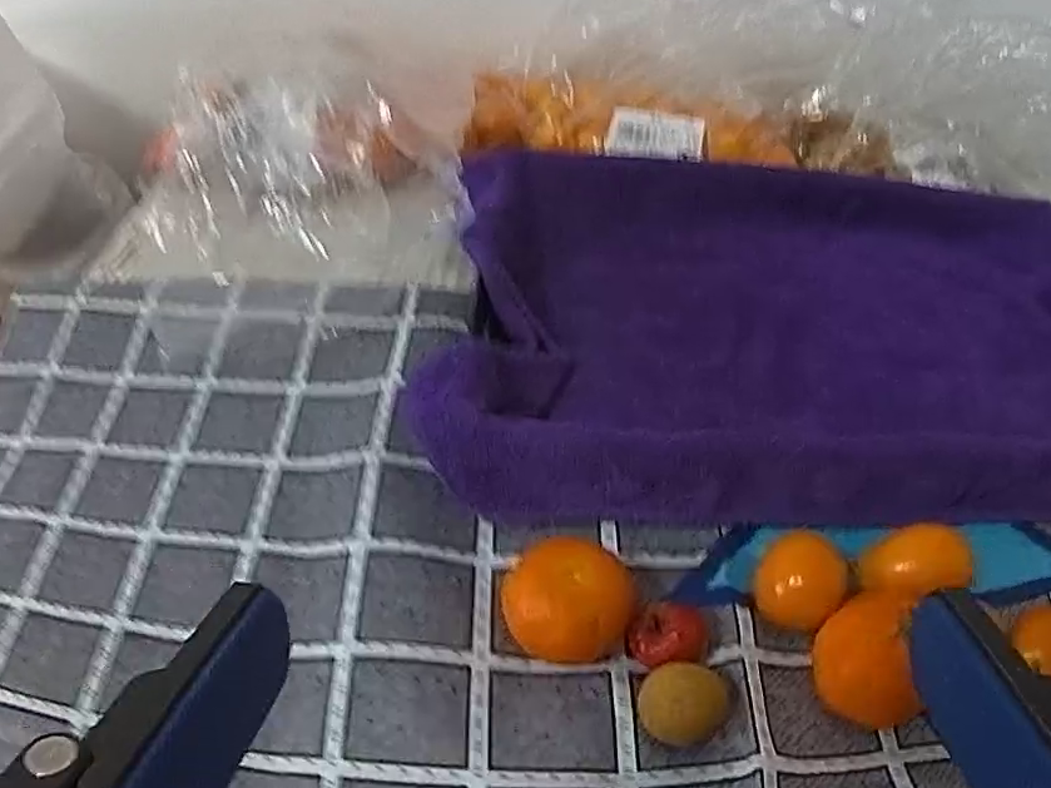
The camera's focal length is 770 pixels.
Question: The purple towel located at (725, 345) is fixed in place. Closer to the camera or farther from it: which way does the orange located at (565, 599) have to go to reach it? Answer in JSON.
Answer: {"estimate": "farther"}

Question: To get the purple towel located at (725, 345) over to the orange located at (565, 599), would it have to go right or left in the image? Answer in JSON.
Answer: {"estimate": "left"}

Question: With the gripper fingers opening to 0.02 m, is the orange located at (565, 599) narrow enough to fit between them? Answer in JSON.
Answer: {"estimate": false}

